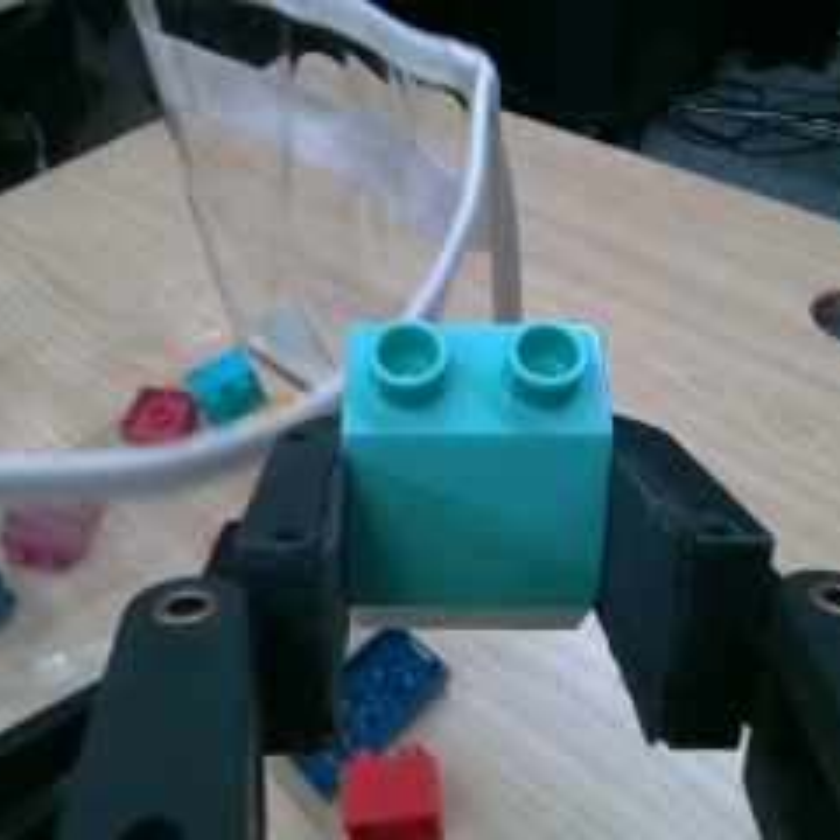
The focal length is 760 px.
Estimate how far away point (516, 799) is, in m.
0.263
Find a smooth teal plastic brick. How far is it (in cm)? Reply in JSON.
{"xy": [225, 386], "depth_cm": 37.1}
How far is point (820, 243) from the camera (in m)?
0.464
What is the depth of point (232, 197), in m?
0.353
